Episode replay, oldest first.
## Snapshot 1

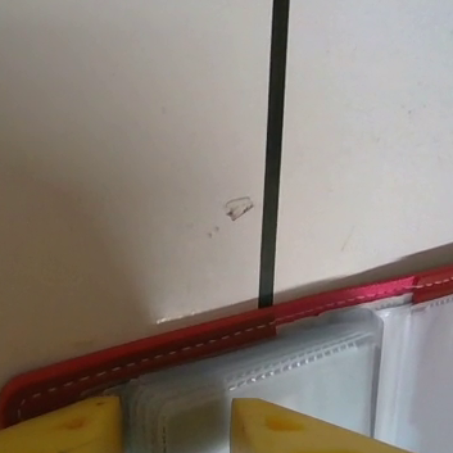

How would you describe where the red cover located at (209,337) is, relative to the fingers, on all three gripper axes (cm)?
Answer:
0.7 centimeters to the right, 0.9 centimeters up, 1.3 centimeters forward
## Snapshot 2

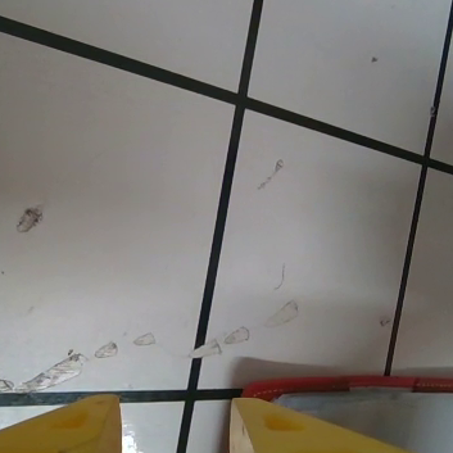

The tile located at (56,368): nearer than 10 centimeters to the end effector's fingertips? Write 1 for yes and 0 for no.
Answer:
1
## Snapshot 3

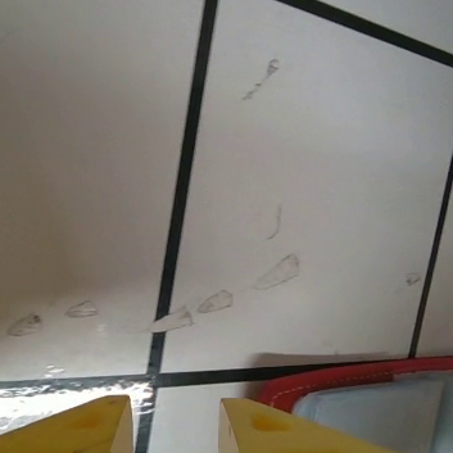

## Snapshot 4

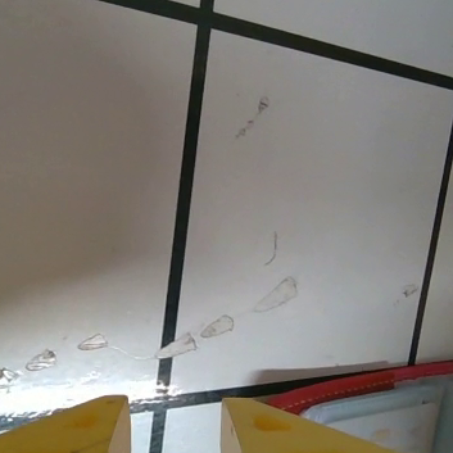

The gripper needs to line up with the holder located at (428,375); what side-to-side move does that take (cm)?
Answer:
9.2 centimeters to the right
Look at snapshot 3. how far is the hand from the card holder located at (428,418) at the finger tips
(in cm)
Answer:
12.1 centimeters
